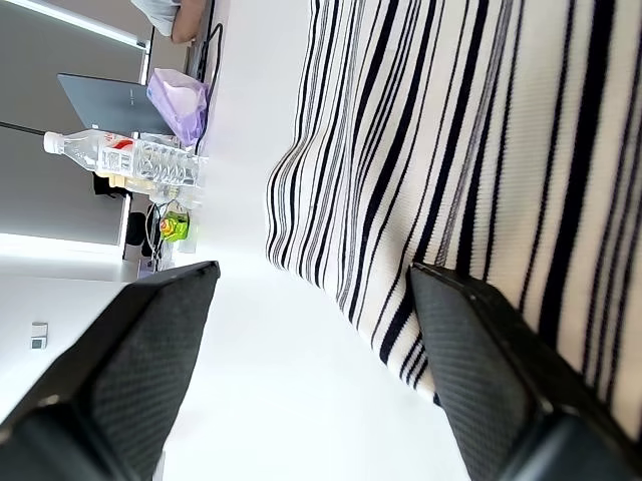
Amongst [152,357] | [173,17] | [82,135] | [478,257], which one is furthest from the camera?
[173,17]

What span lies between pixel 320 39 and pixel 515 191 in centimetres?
16.7

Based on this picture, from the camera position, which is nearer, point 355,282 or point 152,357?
point 152,357

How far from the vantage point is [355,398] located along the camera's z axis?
123 mm

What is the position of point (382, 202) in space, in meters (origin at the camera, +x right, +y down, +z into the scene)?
(0.022, -0.021, 0.113)

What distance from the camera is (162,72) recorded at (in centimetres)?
53.4

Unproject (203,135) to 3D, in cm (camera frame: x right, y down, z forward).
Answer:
(-23.3, -23.6, 58.8)

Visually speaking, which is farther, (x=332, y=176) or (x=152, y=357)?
(x=332, y=176)

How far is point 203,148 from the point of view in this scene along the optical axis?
1.941ft

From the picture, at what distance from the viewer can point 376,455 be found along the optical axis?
4.35 inches

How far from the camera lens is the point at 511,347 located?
0.183 ft

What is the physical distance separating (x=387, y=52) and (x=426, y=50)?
0.94 inches

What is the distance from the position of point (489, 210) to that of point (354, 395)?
0.283 ft

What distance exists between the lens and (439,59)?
0.102 m

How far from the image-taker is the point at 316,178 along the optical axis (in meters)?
0.168

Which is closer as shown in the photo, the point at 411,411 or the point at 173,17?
the point at 411,411

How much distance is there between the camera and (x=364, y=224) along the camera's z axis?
120mm

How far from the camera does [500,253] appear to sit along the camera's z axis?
80 mm

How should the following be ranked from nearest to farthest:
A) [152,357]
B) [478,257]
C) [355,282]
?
[152,357]
[478,257]
[355,282]

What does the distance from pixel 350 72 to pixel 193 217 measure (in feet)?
1.755

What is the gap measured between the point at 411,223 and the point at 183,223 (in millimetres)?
581

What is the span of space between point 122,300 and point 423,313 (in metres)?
0.076

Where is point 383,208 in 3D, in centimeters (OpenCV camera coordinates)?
(2.2, -1.8, 11.3)
